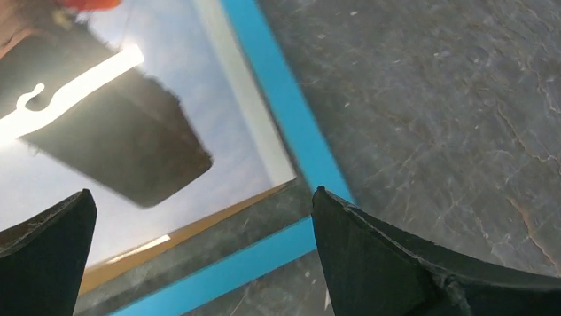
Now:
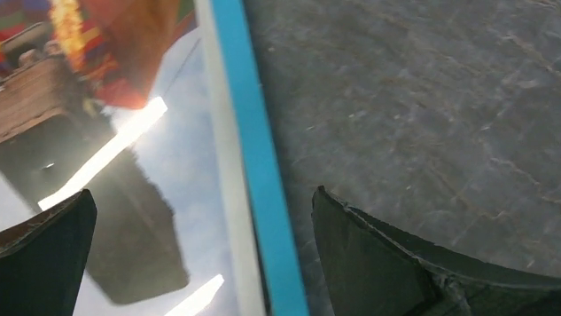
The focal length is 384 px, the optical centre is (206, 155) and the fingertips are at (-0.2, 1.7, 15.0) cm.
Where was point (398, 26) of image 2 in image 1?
out of view
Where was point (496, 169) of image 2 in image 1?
[553, 118]
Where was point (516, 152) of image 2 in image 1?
out of view
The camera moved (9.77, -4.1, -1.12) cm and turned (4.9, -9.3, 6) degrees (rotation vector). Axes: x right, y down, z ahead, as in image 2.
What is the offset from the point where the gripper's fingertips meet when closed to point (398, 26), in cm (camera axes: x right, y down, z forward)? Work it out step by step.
In image 1: out of view, so can't triangulate
Depth ≈ 24.9 cm
Right of the camera ≈ 12.6 cm
Down from the camera ≈ -8.5 cm
From the fingertips = (right, down, depth) − fingertips = (12.6, -8.5, 24.9) − (-0.2, 1.7, 15.0) = (12.8, -10.2, 9.9) cm
Is that point where the fingertips would close? no
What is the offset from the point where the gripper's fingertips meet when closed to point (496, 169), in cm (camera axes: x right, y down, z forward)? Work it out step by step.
In image 1: (553, 118)
Lens distortion: small
Without the rotation = (553, 118) rotated by (-4.9, 9.3, -6) degrees = (677, 101)
Disparity in x = 677 − 496 = 181 px
Pixels from centre = 677 − 206 = 471 px
Depth = (focal length × move right − pixels from centre × move ahead) ÷ disparity = (384 × 9.77 − 471 × (-1.12)) ÷ 181 = (3751.68 − (-527.52)) ÷ 181 = 4279.2 ÷ 181 = 23.6 cm
Right of the camera ≈ 18.1 cm
Down from the camera ≈ 0.9 cm
From the fingertips = (right, down, depth) − fingertips = (18.1, 0.9, 23.6) − (-0.2, 1.7, 15.0) = (18.3, -0.8, 8.6) cm
Is that point where the fingertips would close? no
